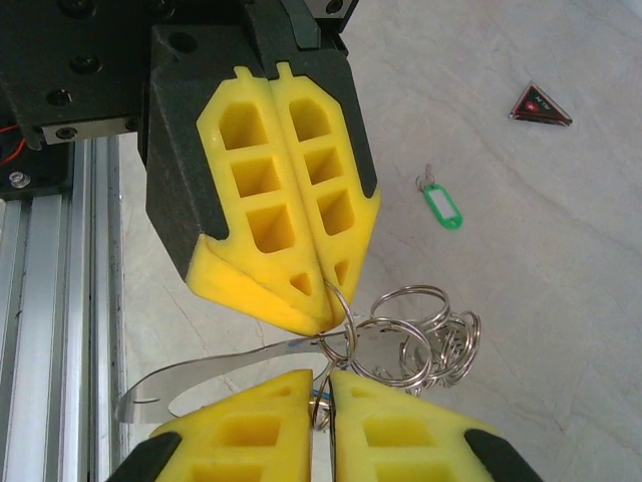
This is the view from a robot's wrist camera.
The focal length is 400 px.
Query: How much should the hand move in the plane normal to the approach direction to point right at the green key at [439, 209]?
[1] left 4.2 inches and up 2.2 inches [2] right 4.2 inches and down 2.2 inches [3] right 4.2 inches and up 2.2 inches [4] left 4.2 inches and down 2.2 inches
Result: [2]
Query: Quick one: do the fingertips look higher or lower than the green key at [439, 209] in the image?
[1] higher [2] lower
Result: [2]
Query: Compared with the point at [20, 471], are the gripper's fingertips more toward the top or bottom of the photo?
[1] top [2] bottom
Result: [1]
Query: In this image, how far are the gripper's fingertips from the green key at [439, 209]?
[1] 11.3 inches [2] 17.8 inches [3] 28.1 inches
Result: [1]
